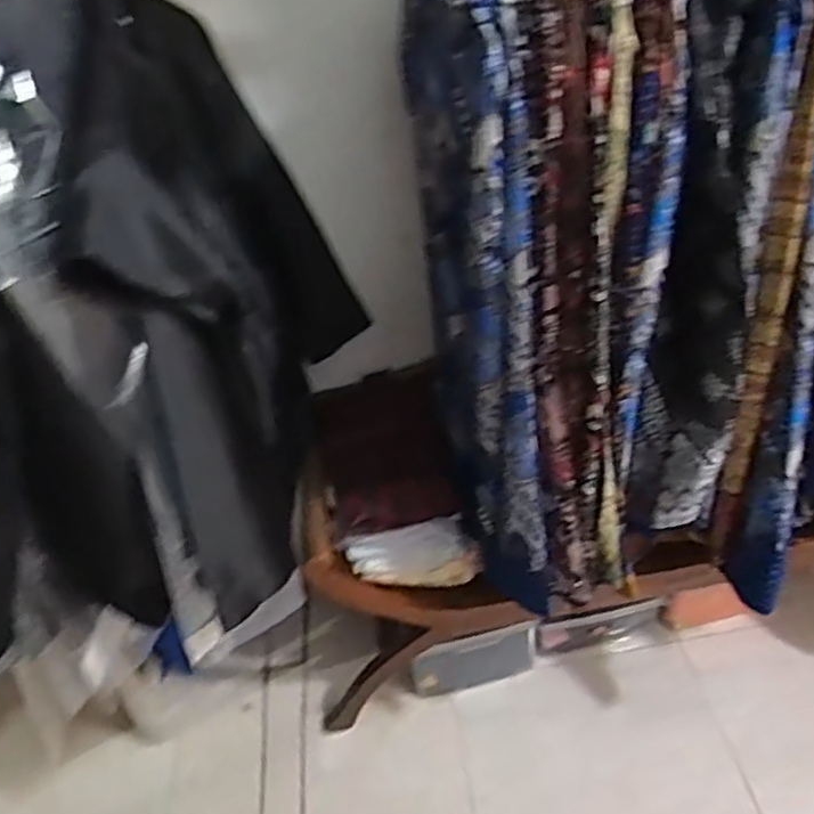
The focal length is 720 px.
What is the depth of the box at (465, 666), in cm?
151.2
